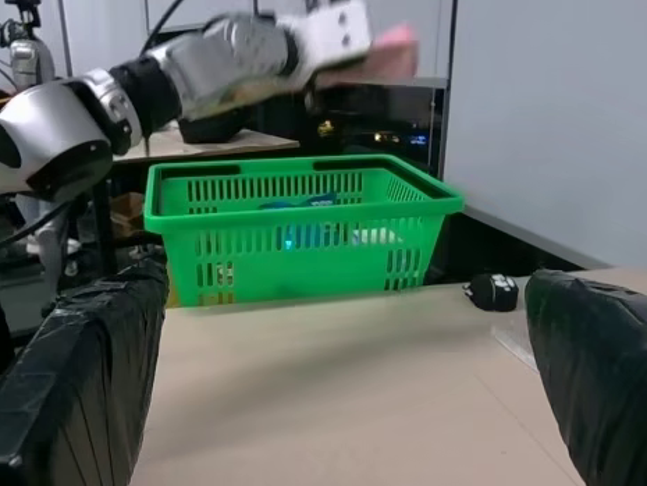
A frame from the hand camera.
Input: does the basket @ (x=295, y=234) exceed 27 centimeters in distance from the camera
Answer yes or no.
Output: yes
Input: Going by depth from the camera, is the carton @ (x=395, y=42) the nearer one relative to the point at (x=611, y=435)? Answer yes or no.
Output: no
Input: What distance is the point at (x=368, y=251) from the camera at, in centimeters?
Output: 67.1 centimeters
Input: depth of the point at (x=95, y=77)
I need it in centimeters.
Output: 37.3 centimeters
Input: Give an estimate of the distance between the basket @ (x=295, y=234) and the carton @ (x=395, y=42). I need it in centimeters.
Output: 26.6 centimeters
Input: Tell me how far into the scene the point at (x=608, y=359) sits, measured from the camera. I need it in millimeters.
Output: 75 millimeters
